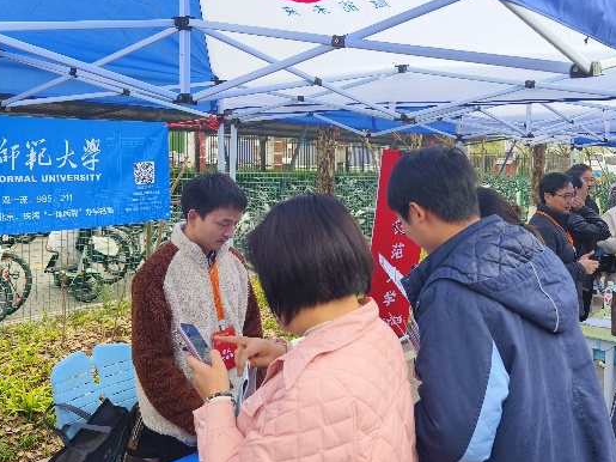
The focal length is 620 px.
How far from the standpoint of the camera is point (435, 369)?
50.6 inches

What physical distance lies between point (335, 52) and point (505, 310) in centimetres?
291

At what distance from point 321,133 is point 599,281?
4.59 metres

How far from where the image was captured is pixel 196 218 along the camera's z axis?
2.34m

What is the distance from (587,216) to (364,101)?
2.95m

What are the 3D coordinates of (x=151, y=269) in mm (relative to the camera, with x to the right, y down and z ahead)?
(-566, 140, 2277)

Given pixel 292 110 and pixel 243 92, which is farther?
pixel 292 110

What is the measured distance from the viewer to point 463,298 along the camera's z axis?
130cm

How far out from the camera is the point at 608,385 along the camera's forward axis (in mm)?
3830

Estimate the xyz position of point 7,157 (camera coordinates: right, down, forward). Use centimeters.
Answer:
(-170, -42, 360)

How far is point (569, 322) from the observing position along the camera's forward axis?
139 cm

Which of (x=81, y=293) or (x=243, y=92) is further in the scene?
(x=81, y=293)

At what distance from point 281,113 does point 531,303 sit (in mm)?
3582

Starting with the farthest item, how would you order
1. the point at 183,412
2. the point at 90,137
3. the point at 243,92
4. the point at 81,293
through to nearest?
1. the point at 81,293
2. the point at 90,137
3. the point at 243,92
4. the point at 183,412

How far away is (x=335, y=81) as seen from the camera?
13.3 feet

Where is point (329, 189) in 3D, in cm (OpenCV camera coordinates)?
(33, -63, 928)

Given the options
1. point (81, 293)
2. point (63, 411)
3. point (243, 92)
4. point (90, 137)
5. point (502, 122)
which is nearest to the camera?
point (63, 411)

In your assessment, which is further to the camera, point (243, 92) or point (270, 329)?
point (270, 329)

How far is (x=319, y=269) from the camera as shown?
1240 millimetres

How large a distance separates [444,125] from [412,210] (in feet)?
18.9

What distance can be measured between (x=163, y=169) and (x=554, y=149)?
19.7 meters

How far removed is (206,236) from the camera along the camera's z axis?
2.33m

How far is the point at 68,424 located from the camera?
8.72 ft
